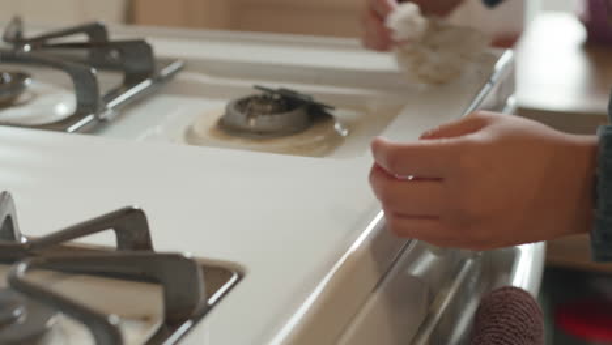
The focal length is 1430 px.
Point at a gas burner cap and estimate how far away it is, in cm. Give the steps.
Position in the image: (271, 114)
Edges: (220, 119), (332, 107)
Apparent size = sqrt((332 - 220)^2 + (119 - 107)^2) = 113 px
True size ≈ 8.5 cm
Distance = focal length * true size / apparent size = 1430 * 8.5 / 113 = 107.6 cm
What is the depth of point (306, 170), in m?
0.907
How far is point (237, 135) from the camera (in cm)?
107.1
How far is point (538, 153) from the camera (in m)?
0.845
